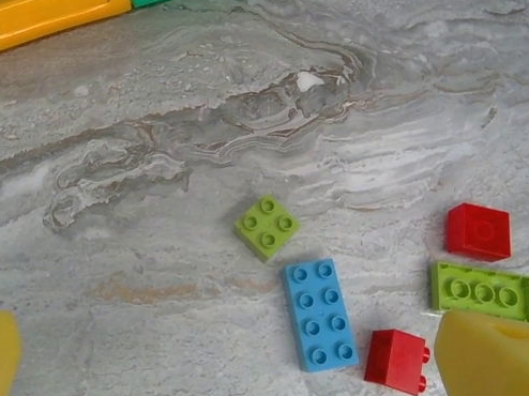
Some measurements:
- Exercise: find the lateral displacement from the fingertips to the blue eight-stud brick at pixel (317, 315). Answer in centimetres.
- right by 5.6 cm
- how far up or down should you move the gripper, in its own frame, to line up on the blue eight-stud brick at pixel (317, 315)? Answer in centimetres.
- down by 11.4 cm
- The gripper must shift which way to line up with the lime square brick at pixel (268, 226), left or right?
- right
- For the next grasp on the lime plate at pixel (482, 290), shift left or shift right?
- right
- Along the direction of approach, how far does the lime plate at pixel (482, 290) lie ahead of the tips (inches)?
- about 5.9 in
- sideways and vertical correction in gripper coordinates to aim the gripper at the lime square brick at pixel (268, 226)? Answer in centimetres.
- right by 2.8 cm and down by 7.5 cm
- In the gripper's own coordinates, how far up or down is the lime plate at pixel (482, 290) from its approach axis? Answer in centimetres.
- down by 11.5 cm
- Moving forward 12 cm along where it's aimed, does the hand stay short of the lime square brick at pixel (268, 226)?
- yes
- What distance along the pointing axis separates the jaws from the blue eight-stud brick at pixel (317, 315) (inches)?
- about 4.9 in
